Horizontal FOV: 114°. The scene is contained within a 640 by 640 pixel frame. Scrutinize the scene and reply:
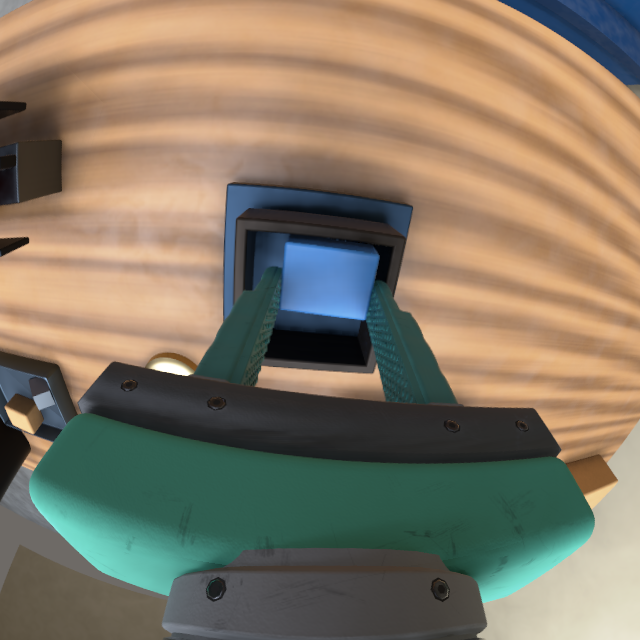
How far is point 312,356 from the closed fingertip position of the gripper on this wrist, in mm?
55

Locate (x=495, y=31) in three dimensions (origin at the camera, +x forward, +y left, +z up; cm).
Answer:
(16.6, -15.2, 24.9)

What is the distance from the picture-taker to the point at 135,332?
284 millimetres

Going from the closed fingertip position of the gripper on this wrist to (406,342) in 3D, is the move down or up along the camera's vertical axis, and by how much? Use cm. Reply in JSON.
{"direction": "down", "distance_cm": 2.9}

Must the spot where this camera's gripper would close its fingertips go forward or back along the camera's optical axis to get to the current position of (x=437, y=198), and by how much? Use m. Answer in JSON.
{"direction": "forward", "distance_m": 0.033}

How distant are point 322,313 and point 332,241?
0.045 m

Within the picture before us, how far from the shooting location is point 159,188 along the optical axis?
224 mm

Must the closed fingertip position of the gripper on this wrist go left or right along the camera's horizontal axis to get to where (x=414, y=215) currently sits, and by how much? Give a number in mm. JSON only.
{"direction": "right", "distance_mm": 75}

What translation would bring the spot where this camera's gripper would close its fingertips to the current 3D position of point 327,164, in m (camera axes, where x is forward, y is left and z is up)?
(0.018, -0.002, 0.100)

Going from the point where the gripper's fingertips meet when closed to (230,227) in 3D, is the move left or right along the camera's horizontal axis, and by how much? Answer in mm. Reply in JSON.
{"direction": "left", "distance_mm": 70}

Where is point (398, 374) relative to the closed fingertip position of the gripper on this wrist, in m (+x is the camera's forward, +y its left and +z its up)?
(-0.085, -0.027, -0.041)

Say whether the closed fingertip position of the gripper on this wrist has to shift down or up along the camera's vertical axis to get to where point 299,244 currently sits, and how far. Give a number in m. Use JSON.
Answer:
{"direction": "up", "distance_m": 0.024}

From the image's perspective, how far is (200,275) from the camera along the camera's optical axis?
26.2 cm

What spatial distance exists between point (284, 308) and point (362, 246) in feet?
0.204

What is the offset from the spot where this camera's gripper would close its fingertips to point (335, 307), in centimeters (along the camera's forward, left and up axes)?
(-1.0, -0.6, -1.1)

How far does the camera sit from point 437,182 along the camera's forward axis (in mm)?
234

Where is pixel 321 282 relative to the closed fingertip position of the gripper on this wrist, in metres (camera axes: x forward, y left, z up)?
(-0.017, 0.003, 0.003)

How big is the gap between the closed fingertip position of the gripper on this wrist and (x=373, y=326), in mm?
47

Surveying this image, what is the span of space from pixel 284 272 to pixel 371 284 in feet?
0.172

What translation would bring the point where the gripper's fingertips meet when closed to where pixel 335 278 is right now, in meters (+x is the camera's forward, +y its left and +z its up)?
(-0.018, -0.006, 0.005)
